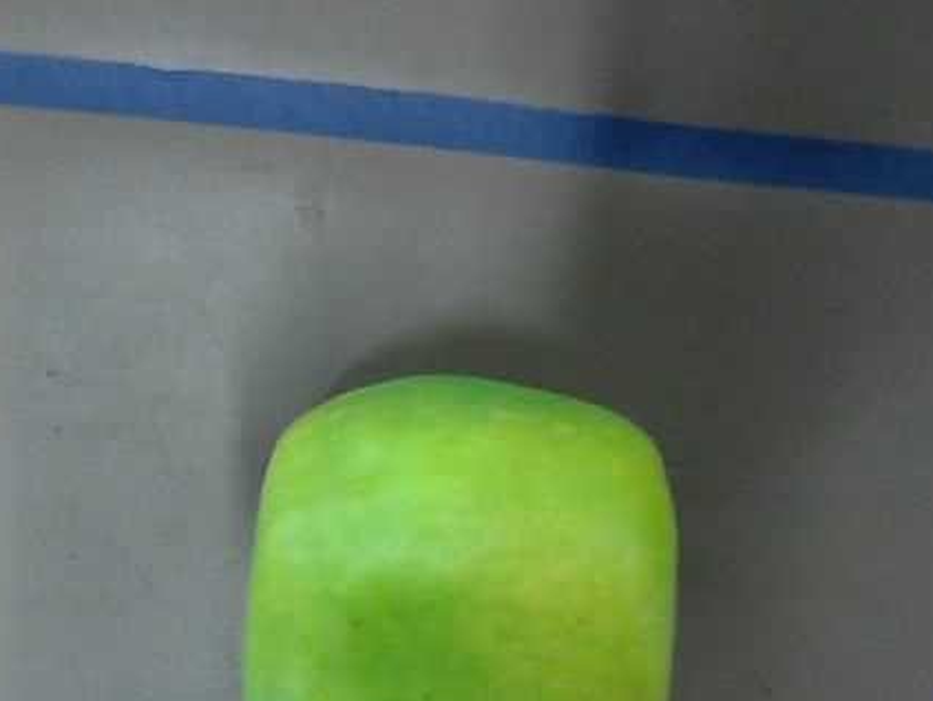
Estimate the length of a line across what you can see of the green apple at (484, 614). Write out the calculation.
Real size: about 6.5 cm
Edge pixels: (251, 595), (674, 631)
Size in pixels = sqrt((674 - 251)^2 + (631 - 595)^2) = 425 px
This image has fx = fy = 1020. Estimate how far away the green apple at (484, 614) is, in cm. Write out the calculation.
Depth = focal length * real size / size in pixels = 1020 * 6.5 / 425 = 15.6 cm
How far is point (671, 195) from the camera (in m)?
0.199
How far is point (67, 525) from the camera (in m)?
0.217
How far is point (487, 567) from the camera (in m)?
0.146
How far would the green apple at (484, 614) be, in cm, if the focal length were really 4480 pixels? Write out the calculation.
Depth = focal length * real size / size in pixels = 4480 * 6.5 / 425 = 68.5 cm
